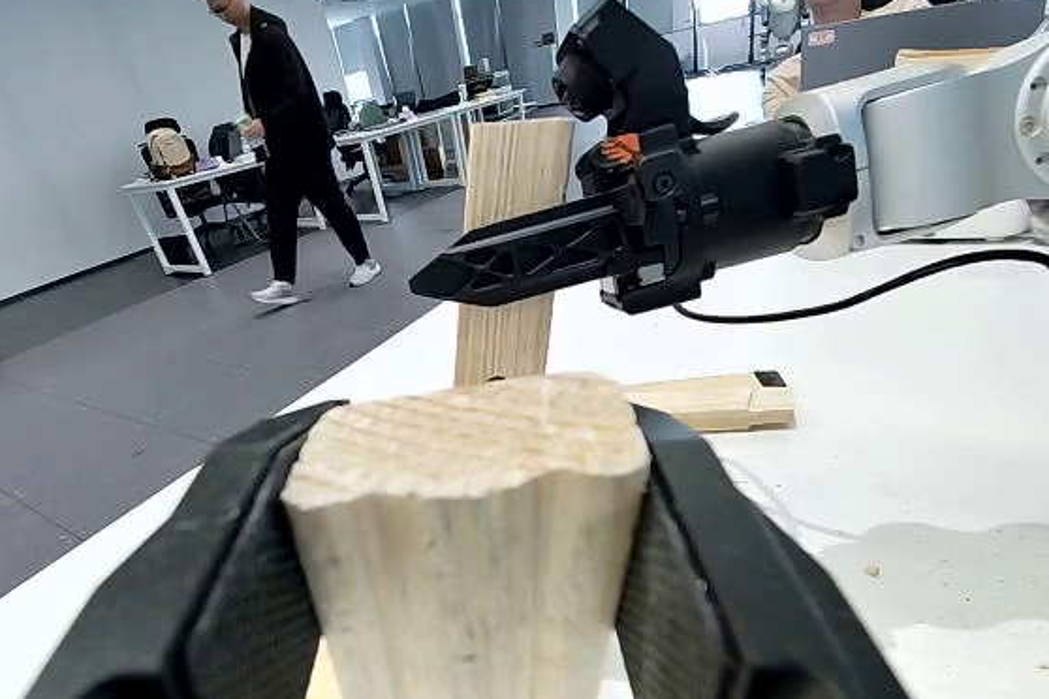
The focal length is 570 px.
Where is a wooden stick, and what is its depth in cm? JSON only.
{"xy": [463, 519], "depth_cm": 6.8}
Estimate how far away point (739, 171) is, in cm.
20.5
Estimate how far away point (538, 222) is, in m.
0.20
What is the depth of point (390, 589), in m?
0.07
